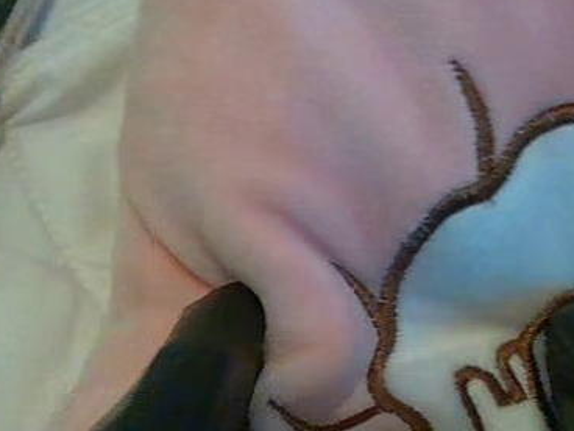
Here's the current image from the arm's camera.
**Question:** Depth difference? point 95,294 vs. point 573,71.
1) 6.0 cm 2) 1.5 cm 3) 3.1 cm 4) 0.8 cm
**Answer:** 1)

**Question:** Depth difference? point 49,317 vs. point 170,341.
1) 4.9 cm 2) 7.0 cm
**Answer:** 2)

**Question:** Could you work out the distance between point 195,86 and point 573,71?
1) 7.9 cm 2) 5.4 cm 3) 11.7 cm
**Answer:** 2)

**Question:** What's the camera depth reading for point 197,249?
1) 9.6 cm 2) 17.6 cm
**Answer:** 1)

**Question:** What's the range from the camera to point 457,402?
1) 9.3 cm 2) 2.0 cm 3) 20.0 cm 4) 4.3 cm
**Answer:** 1)

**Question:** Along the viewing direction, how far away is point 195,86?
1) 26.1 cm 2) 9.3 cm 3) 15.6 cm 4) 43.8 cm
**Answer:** 2)

